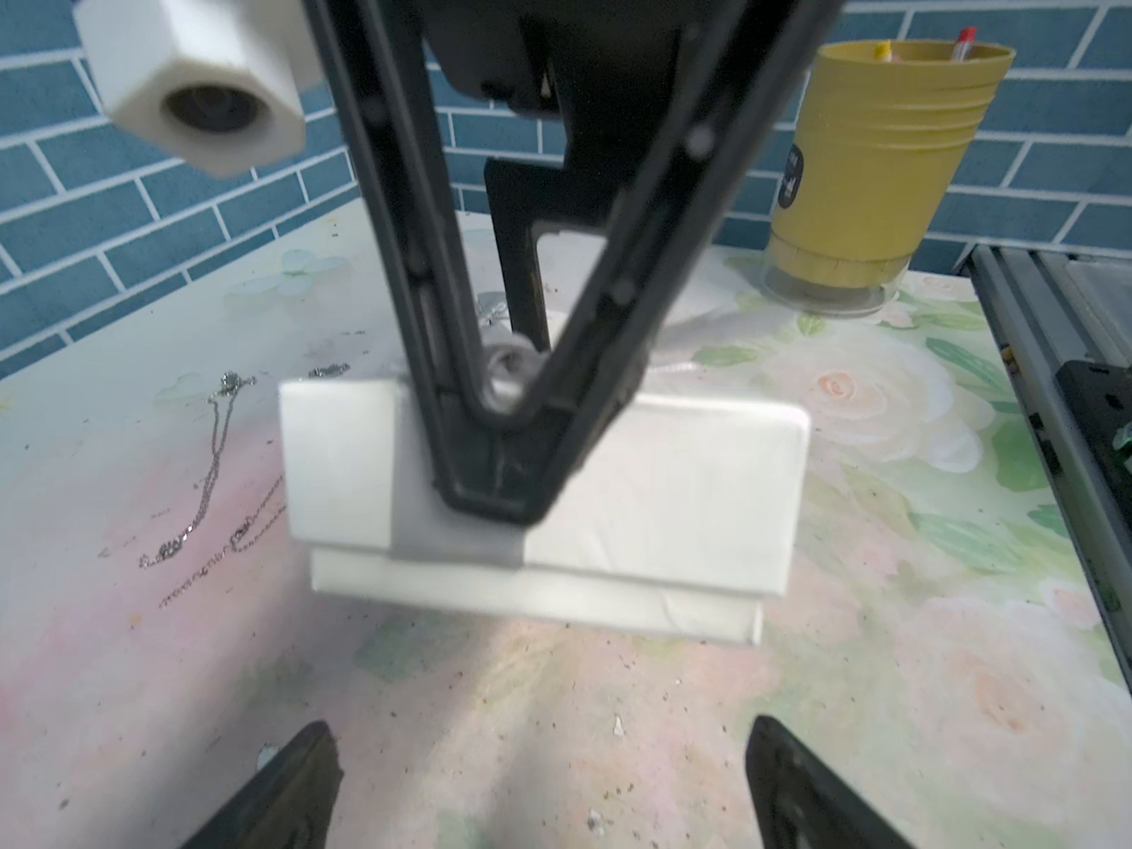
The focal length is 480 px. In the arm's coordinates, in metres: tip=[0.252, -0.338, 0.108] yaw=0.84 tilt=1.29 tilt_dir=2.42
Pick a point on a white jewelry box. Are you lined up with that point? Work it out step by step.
White jewelry box: at (668, 499)
Going straight down, the gripper lands at: (548, 838)
Error right in the image ≈ 0.020 m
Error up in the image ≈ 0.010 m
Image right, in the arm's axes = (cos(yaw), sin(yaw)) = (cos(0.84), sin(0.84)) = (0.667, 0.745)
Image up, in the arm's axes = (-sin(yaw), cos(yaw)) = (-0.745, 0.667)
Move = error right × image right + error up × image up = 0.020 × (0.667, 0.745) + 0.010 × (-0.745, 0.667) = (0.006, 0.022) m
Goal = tip + move = (0.252, -0.338) + (0.006, 0.022) = (0.258, -0.316) m
Distance to move = √(0.006² + 0.022²) = 0.023 m
Lined up (within 0.02 m)? 0.023 ≥ 0.02, so no
